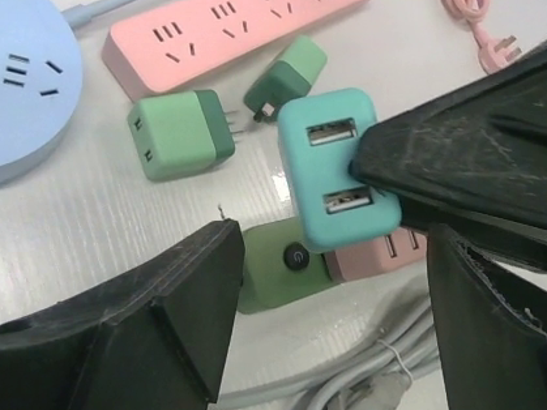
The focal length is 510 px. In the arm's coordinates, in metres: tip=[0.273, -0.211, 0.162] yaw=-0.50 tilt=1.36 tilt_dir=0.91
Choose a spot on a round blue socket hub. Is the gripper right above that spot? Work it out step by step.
Round blue socket hub: at (4, 71)
Where the gripper would land: (332, 228)
Gap right in the image: about -0.093 m
Gap up in the image: about 0.084 m
Image right, in the arm's axes = (cos(yaw), sin(yaw)) = (cos(-0.50), sin(-0.50)) = (0.878, -0.479)
Image up, in the arm's axes = (-sin(yaw), cos(yaw)) = (0.479, 0.878)
Move = gap right * image right + gap up * image up = -0.093 * (0.878, -0.479) + 0.084 * (0.479, 0.878) = (-0.041, 0.118) m
Goal = tip + move = (0.273, -0.211) + (-0.041, 0.118) = (0.232, -0.093) m
Length of the move = sqrt((-0.041)^2 + 0.118^2) = 0.125 m
Lined up (within 0.02 m)? 0.125 >= 0.02, so no
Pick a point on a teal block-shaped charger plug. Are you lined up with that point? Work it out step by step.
Teal block-shaped charger plug: at (180, 132)
Where the gripper would land: (332, 228)
Gap right in the image: about -0.011 m
Gap up in the image: about 0.081 m
Image right, in the arm's axes = (cos(yaw), sin(yaw)) = (cos(-0.50), sin(-0.50)) = (0.878, -0.479)
Image up, in the arm's axes = (-sin(yaw), cos(yaw)) = (0.479, 0.878)
Move = gap right * image right + gap up * image up = -0.011 * (0.878, -0.479) + 0.081 * (0.479, 0.878) = (0.029, 0.076) m
Goal = tip + move = (0.273, -0.211) + (0.029, 0.076) = (0.302, -0.135) m
Length of the move = sqrt(0.029^2 + 0.076^2) = 0.081 m
Lined up (within 0.02 m)? 0.081 >= 0.02, so no
